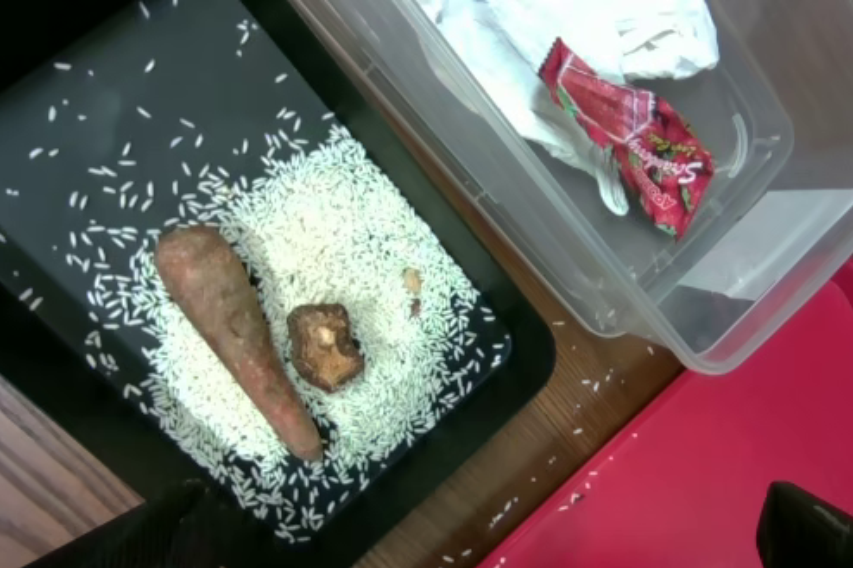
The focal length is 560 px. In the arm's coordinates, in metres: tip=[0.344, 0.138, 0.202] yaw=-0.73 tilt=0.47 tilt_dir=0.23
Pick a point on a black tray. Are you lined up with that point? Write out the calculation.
Black tray: at (9, 33)
Spot straight below the gripper: (376, 345)
Error right in the image ≈ -0.146 m
Error up in the image ≈ 0.133 m
Image right, in the arm's axes = (cos(yaw), sin(yaw)) = (cos(-0.73), sin(-0.73)) = (0.745, -0.667)
Image up, in the arm's axes = (-sin(yaw), cos(yaw)) = (0.667, 0.745)
Move = error right × image right + error up × image up = -0.146 × (0.745, -0.667) + 0.133 × (0.667, 0.745) = (-0.020, 0.196) m
Target = tip + move = (0.344, 0.138) + (-0.020, 0.196) = (0.324, 0.334) m
Length of the move = √((-0.020)² + 0.196²) = 0.197 m
Lined up (within 0.02 m)? 0.197 ≥ 0.02, so no
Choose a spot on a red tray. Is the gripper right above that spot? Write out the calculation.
Red tray: at (822, 420)
Spot straight below the gripper: (376, 345)
Error right in the image ≈ 0.310 m
Error up in the image ≈ -0.061 m
Image right, in the arm's axes = (cos(yaw), sin(yaw)) = (cos(-0.73), sin(-0.73)) = (0.745, -0.667)
Image up, in the arm's axes = (-sin(yaw), cos(yaw)) = (0.667, 0.745)
Move = error right × image right + error up × image up = 0.310 × (0.745, -0.667) + (-0.061) × (0.667, 0.745) = (0.190, -0.252) m
Target = tip + move = (0.344, 0.138) + (0.190, -0.252) = (0.534, -0.114) m
Length of the move = √(0.190² + (-0.252)²) = 0.316 m
Lined up (within 0.02 m)? 0.316 ≥ 0.02, so no
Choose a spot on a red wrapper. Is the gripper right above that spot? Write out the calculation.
Red wrapper: at (631, 121)
Spot straight below the gripper: (376, 345)
Error right in the image ≈ 0.131 m
Error up in the image ≈ 0.122 m
Image right, in the arm's axes = (cos(yaw), sin(yaw)) = (cos(-0.73), sin(-0.73)) = (0.745, -0.667)
Image up, in the arm's axes = (-sin(yaw), cos(yaw)) = (0.667, 0.745)
Move = error right × image right + error up × image up = 0.131 × (0.745, -0.667) + 0.122 × (0.667, 0.745) = (0.179, 0.004) m
Target = tip + move = (0.344, 0.138) + (0.179, 0.004) = (0.523, 0.142) m
Length of the move = √(0.179² + 0.004²) = 0.179 m
Lined up (within 0.02 m)? 0.179 ≥ 0.02, so no
